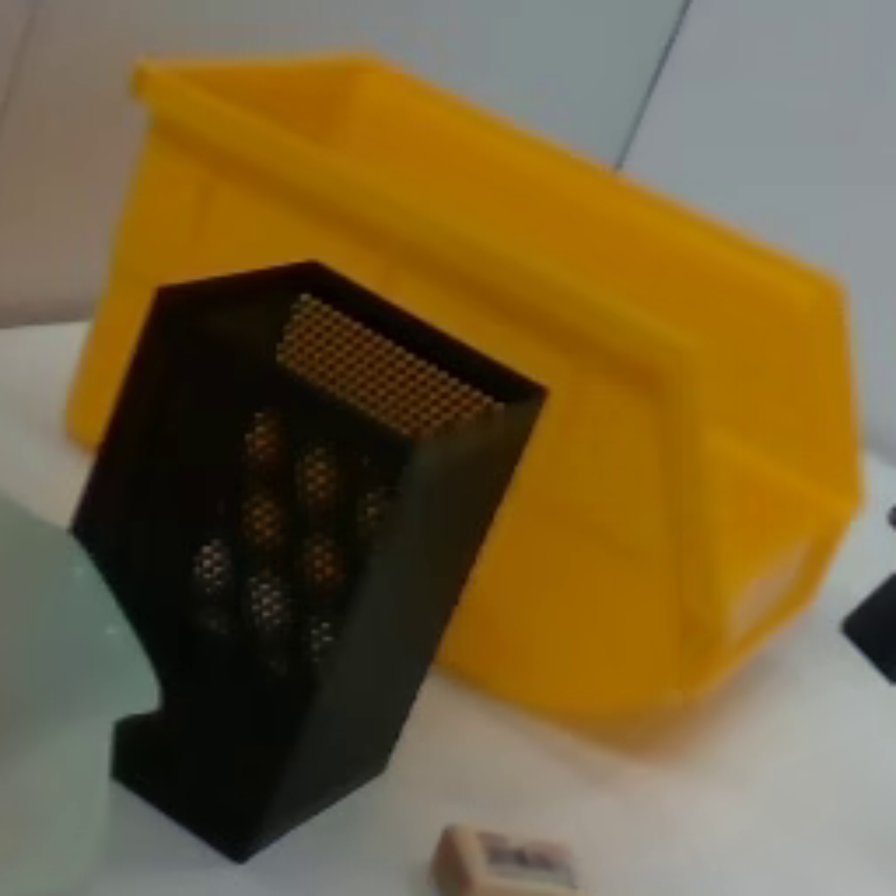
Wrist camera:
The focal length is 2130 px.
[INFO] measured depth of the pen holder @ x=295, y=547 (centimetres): 46.0
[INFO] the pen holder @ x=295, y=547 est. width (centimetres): 9.4
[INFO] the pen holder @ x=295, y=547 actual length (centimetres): 13.3
